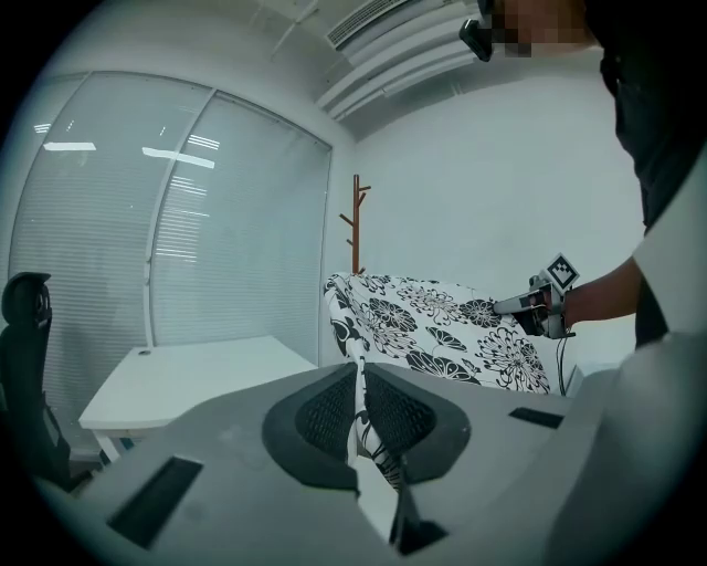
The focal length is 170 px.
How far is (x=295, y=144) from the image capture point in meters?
1.138

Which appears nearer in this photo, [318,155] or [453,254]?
[453,254]

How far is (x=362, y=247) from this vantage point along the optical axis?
1.304 metres

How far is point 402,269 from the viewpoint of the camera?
110.5cm

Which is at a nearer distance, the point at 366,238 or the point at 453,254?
the point at 453,254

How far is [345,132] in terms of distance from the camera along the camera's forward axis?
1.276 m

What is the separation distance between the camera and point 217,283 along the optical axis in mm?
806

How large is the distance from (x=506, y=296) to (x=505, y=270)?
14.0 cm

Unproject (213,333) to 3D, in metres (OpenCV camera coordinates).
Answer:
(-0.824, 0.299, 0.777)

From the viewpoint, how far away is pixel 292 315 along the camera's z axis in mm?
1139

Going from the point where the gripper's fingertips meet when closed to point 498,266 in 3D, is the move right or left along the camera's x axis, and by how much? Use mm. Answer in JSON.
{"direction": "right", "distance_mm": 741}

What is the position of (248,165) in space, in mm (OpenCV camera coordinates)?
(-749, -817, 903)

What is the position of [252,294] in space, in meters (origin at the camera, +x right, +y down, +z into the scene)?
(-0.658, 0.080, 0.967)

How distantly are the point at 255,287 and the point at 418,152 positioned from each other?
1.369m

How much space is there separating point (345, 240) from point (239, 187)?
2.932ft

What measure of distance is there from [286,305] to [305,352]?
0.397 meters

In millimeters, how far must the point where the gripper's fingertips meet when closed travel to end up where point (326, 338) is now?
1295

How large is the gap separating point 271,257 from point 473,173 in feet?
4.371

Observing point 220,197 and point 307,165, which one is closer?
point 220,197

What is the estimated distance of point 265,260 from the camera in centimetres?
102.3

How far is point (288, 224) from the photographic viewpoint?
3.724 feet

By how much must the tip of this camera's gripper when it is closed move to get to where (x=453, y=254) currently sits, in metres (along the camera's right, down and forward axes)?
(0.556, -0.211, 0.763)

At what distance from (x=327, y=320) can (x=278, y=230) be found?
777mm

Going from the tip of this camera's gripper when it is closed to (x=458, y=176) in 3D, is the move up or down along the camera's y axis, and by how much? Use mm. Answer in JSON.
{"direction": "up", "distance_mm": 652}

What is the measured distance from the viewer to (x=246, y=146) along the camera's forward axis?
2.885 feet
